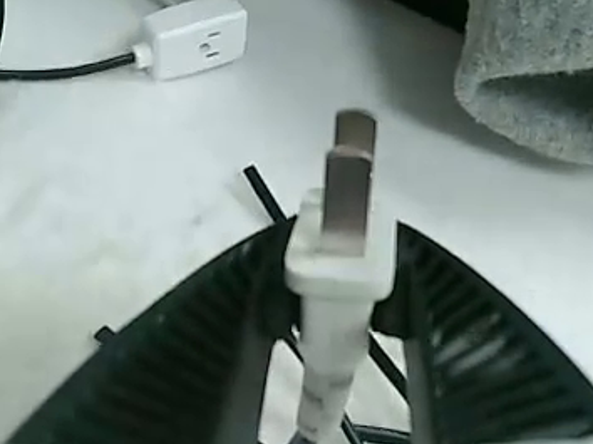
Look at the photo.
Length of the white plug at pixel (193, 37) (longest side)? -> About 5.8cm.
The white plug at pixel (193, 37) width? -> About 3.5cm.
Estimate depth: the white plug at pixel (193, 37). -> About 36.5cm.
